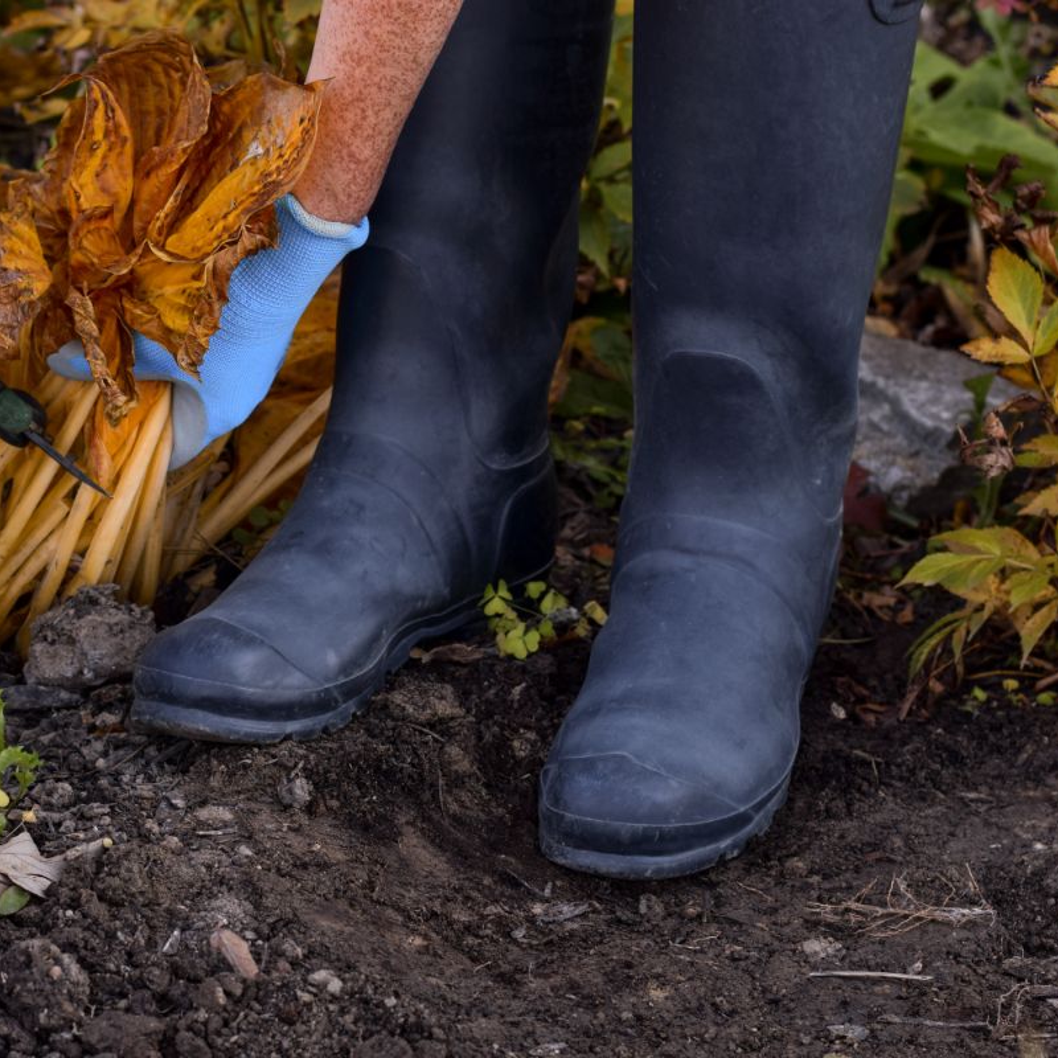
Which has more distance from the camera: the boot toe cap near (x=638, y=817) or the gray rock near (x=914, y=411)?
(A) the gray rock (B) the boot toe cap
(A)
The small stone near (x=87, y=642), the boot toe cap near (x=638, y=817): bigger?
(A) the small stone (B) the boot toe cap
(B)
If you stretched a string from the small stone near (x=87, y=642) straight to the gray rock near (x=914, y=411), how long would it be?
(A) 3.2 feet (B) 2.0 feet
(B)
How far into the scene is the bundle of dead leaves near (x=128, y=214), counting from the camera?
(A) 1.8 feet (B) 3.9 feet
(B)
What distance is the small stone near (x=87, y=642) from the camera at?
(A) 2.6 feet (B) 1.7 feet (C) 4.0 feet
(C)
